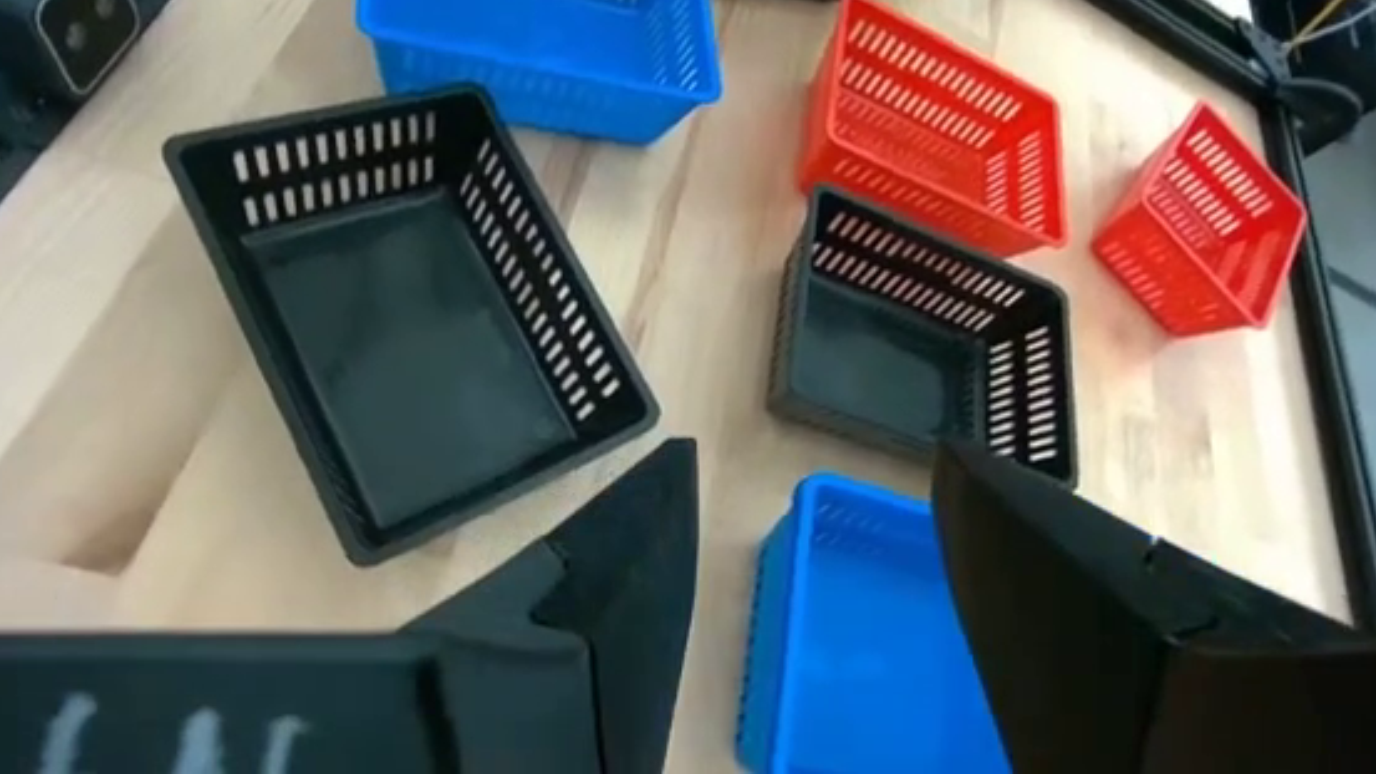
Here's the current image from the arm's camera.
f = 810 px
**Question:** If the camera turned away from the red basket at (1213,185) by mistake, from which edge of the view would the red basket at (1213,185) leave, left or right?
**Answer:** Right.

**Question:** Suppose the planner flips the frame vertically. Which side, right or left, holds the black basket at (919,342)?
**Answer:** Right.

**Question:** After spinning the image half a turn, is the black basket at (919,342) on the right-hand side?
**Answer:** No.

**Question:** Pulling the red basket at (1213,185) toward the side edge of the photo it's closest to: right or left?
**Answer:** Right.

